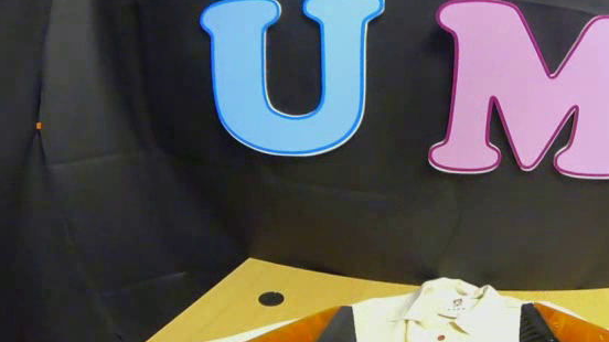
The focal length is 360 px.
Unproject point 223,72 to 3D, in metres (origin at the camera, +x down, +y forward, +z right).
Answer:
(-0.194, 0.615, -0.159)

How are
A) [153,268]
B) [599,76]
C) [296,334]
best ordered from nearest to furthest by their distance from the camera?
[296,334], [599,76], [153,268]

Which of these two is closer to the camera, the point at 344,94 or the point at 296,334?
the point at 296,334

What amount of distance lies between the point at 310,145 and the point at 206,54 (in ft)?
0.918

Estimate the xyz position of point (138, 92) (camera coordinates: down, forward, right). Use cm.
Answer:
(-18.6, 73.8, -40.2)

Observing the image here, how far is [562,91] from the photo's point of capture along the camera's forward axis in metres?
0.401

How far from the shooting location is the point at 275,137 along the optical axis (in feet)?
2.060

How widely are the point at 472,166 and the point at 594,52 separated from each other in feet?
0.940

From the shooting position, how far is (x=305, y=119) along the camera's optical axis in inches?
23.27

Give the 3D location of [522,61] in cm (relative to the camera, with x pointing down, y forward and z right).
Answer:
(-18.3, 41.1, 30.2)

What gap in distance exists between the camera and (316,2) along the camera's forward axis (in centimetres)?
50.0

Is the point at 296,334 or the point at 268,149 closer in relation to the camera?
the point at 296,334

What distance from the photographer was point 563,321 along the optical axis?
10.1 centimetres

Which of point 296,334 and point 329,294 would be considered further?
point 329,294

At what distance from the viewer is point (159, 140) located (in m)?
0.777

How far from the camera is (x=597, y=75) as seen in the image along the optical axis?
0.365 metres

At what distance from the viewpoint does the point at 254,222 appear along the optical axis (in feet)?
2.544

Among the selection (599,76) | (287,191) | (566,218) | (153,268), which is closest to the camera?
(599,76)

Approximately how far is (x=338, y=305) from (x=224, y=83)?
0.521 meters

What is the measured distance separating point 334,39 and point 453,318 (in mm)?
574

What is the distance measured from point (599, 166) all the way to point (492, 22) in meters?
0.322

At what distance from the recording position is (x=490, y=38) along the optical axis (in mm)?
418

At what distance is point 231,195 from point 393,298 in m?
0.409
